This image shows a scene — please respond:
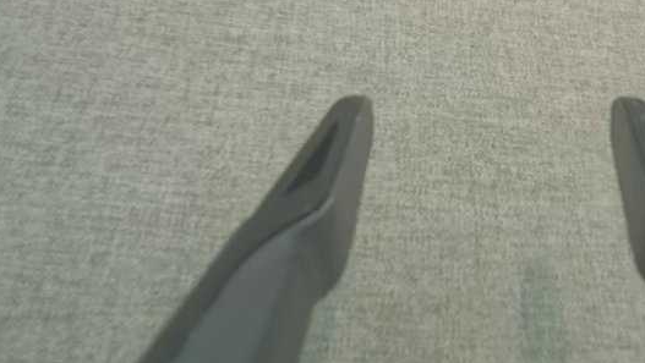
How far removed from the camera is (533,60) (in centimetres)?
15.4

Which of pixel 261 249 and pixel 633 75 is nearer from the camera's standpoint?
pixel 261 249

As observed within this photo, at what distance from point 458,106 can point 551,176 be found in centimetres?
2.8

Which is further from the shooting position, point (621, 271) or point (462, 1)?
point (462, 1)

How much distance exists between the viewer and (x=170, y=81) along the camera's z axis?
0.147 m

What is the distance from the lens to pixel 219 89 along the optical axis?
0.146 m

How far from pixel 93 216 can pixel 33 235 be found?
10 mm

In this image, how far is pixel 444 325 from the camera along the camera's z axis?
12.3cm

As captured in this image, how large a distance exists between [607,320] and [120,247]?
98mm

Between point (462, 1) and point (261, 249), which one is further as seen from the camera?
point (462, 1)

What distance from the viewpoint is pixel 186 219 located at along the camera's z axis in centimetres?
13.2

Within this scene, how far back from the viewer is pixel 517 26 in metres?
0.160

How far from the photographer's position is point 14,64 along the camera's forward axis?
0.485 ft

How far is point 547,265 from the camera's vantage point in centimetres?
12.8

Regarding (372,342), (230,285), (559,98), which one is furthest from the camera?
(559,98)

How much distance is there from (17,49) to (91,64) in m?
0.016

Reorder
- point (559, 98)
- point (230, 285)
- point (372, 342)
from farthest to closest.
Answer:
point (559, 98) > point (372, 342) > point (230, 285)

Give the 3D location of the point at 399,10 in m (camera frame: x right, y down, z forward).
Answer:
(0.020, -0.046, 0.160)

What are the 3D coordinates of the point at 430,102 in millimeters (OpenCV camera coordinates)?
(26, -19, 146)

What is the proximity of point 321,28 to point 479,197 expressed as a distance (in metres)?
0.059

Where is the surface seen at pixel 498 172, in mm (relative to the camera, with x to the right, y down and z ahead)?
(40, -1, 137)

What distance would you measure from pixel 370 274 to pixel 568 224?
0.046 meters

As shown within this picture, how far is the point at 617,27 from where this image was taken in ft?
0.528
